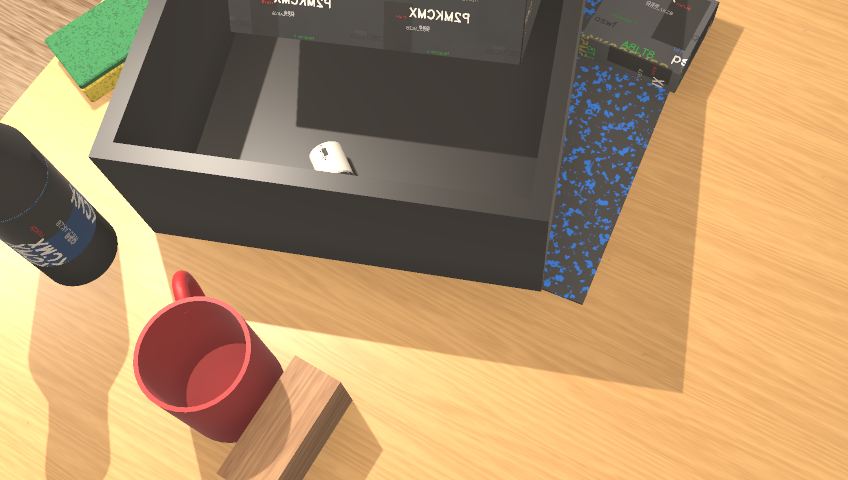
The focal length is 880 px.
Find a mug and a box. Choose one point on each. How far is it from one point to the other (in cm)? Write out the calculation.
Mug: pixel (204, 363), depth ≈ 63.3 cm
Box: pixel (648, 37), depth ≈ 68.4 cm
Difference in the image plane ≈ 41.2 cm
Depth difference = 68.4 - 63.3 = 5.1 cm
Straight-line distance = √(difference in the image plane² + depth difference²) = √(41.2² + 5.1²) = 41.5 cm
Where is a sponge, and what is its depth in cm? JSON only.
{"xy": [98, 44], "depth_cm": 72.8}
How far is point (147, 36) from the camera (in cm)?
61.0
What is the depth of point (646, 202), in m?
0.659
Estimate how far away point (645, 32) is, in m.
0.686
